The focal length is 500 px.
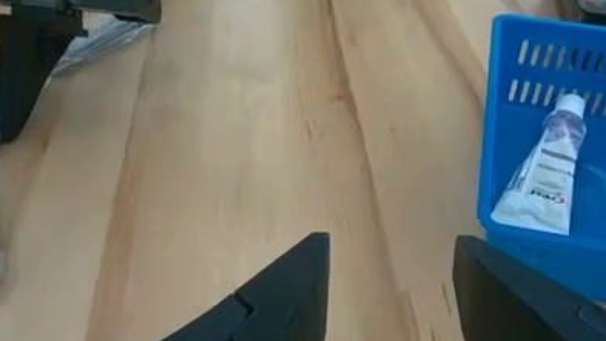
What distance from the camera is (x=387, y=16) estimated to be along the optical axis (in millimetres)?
381

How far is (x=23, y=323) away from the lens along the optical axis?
23.2 cm

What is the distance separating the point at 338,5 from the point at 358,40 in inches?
2.02

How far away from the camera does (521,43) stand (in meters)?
0.27

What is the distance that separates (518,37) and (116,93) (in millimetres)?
252

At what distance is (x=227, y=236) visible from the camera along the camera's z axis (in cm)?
25.4

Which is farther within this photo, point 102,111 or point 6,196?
point 102,111

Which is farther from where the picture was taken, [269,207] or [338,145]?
[338,145]

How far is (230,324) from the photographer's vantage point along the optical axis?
6.5cm

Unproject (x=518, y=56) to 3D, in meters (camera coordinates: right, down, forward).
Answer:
(0.125, -0.066, 0.279)

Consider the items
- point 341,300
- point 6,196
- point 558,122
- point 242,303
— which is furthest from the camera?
point 6,196

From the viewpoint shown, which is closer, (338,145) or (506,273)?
(506,273)

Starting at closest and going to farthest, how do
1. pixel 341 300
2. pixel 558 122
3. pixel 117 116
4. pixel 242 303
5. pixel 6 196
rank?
pixel 242 303 < pixel 341 300 < pixel 558 122 < pixel 6 196 < pixel 117 116

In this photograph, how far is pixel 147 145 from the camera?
11.89 inches

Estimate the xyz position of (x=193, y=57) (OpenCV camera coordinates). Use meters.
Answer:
(-0.075, -0.079, 0.359)

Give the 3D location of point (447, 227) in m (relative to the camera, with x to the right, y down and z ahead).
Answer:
(0.074, 0.029, 0.248)

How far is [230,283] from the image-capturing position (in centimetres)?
23.7

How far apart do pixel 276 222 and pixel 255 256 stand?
0.86 inches

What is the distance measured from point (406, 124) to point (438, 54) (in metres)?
0.08

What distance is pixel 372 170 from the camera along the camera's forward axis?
27.7cm

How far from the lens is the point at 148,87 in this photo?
0.34 m

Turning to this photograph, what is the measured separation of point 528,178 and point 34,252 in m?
0.25

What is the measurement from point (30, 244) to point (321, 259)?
0.723 feet
